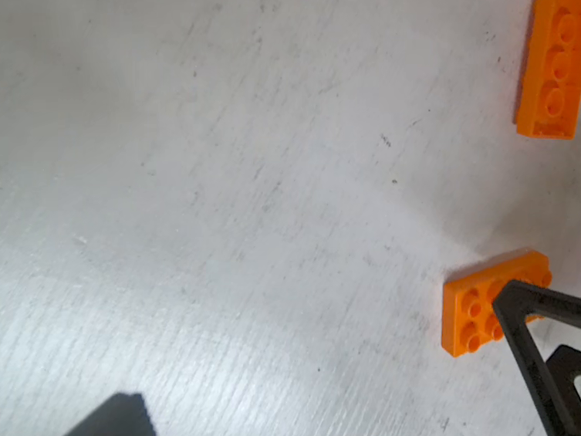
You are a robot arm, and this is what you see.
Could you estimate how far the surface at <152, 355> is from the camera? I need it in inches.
7.5in
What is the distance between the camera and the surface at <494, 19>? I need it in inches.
8.0in
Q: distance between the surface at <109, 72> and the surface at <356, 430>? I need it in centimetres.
17.0cm
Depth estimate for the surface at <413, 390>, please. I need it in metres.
0.249m
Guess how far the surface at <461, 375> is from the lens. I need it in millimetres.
260mm
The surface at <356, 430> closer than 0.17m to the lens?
no
